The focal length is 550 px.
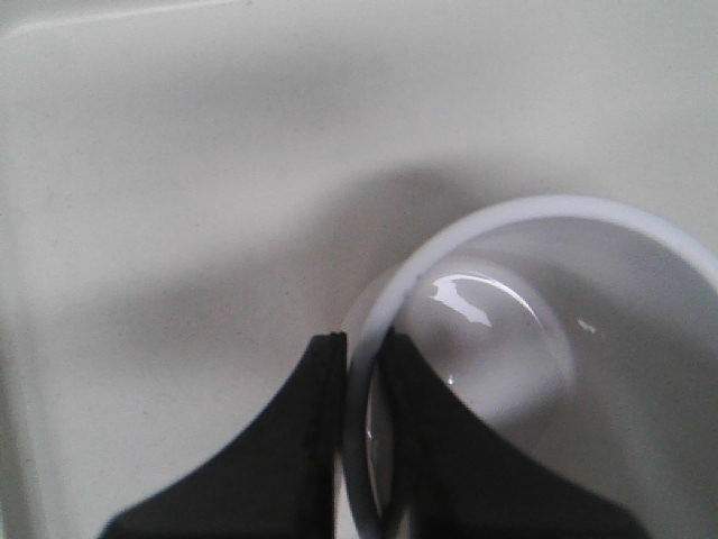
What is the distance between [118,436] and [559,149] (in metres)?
0.178

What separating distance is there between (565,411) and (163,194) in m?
0.148

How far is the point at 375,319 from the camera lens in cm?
10.9

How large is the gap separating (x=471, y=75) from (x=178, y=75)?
10.2 centimetres

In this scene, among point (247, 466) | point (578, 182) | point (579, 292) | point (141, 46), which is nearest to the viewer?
point (247, 466)

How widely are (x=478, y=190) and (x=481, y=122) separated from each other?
2.5cm

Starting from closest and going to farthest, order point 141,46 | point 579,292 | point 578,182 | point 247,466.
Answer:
point 247,466 → point 579,292 → point 141,46 → point 578,182

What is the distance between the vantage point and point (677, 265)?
12.4 cm

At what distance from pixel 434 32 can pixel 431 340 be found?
11.1cm

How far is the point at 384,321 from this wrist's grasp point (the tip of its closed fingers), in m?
0.020

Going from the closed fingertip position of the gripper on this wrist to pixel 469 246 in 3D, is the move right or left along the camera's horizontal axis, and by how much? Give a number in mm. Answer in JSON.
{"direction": "right", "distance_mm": 33}

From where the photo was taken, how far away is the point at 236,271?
18.2cm

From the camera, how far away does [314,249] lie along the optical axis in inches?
7.36

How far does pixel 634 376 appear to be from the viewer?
0.153 m

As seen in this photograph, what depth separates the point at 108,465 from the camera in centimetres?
17.0

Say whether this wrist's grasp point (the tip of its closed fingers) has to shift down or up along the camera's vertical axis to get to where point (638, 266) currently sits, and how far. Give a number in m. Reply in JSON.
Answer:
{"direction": "up", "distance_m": 0.028}

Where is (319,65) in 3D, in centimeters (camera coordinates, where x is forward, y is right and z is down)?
(19.3, -1.4, -6.3)

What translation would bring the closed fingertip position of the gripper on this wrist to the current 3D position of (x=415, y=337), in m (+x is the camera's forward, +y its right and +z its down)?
(0.071, 0.019, -0.002)

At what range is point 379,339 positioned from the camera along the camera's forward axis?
0.357ft

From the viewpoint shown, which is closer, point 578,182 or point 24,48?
point 24,48

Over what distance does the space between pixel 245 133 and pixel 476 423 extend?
13.8 cm

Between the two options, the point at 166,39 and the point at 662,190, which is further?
the point at 662,190

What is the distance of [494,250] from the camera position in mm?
168

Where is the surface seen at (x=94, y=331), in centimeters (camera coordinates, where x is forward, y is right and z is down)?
(17.3, -8.3, 2.6)

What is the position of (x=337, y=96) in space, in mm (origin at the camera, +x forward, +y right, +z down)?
(193, -8, -53)

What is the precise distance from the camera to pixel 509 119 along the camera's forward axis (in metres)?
0.203
